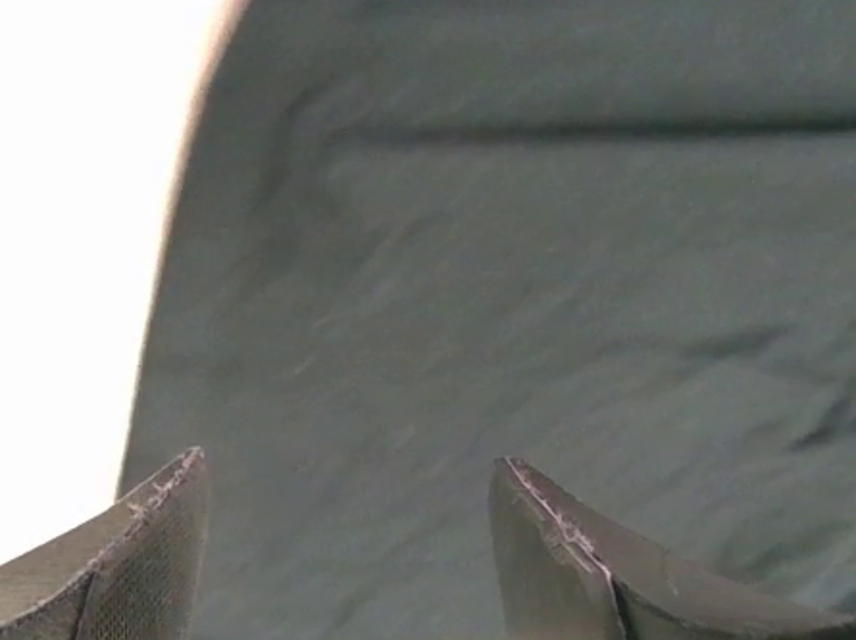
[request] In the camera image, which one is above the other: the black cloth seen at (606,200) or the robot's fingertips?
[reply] the black cloth seen at (606,200)
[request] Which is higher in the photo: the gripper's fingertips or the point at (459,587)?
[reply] the gripper's fingertips
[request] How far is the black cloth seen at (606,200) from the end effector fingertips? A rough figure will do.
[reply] around 153 mm
